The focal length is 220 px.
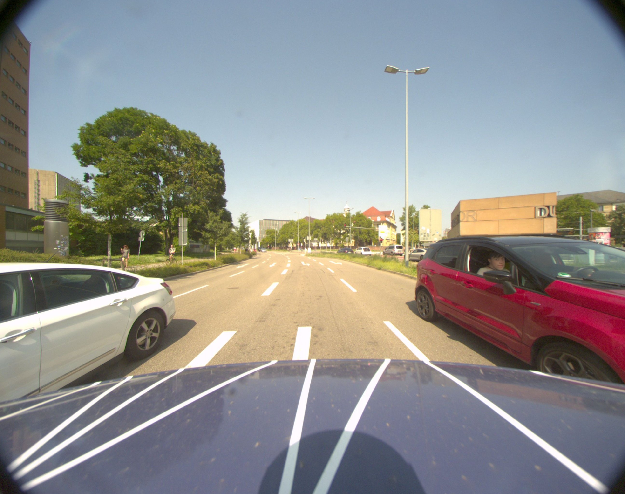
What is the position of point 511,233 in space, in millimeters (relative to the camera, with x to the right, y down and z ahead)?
(24255, -1996, 26935)

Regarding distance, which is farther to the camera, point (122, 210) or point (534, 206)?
point (534, 206)

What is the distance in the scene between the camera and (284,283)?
10.5 metres

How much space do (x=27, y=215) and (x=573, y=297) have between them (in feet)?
109

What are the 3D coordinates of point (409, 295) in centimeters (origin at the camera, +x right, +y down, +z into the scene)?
(312, 150, 717)

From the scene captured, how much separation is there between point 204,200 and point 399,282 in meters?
26.2

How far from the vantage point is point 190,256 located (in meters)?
33.0

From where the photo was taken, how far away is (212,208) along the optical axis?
108 feet

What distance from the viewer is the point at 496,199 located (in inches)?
1083

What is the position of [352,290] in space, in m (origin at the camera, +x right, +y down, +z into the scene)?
(1.45, 1.55, 8.28)

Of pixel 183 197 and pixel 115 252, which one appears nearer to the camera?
pixel 183 197

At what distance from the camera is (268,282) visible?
10.7 m

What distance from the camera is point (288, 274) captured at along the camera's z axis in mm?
13843

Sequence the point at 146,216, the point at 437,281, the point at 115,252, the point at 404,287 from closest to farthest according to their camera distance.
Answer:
the point at 437,281 → the point at 404,287 → the point at 146,216 → the point at 115,252

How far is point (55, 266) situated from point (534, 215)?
42.9 m

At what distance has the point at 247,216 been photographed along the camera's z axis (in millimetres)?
32493

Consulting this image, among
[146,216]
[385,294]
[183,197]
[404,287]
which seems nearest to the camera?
[385,294]

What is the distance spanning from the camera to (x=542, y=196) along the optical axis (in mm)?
25580

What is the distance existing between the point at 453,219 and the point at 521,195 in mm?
11741

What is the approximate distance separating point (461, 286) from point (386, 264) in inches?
417

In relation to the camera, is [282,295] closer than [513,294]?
No

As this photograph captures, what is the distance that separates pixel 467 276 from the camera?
335 centimetres

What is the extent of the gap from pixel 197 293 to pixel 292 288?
3.68 m
